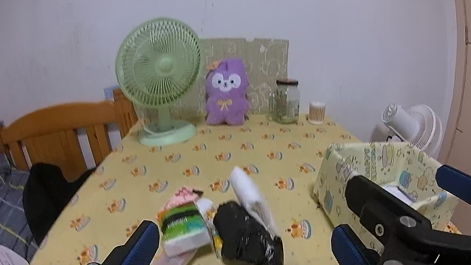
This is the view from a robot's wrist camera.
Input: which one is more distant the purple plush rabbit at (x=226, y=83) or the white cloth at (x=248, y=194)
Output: the purple plush rabbit
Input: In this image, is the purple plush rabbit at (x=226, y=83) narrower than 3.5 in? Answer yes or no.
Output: no
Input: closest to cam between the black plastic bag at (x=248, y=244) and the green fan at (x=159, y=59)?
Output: the black plastic bag
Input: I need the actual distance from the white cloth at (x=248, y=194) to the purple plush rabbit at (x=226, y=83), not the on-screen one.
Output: 50.9 cm
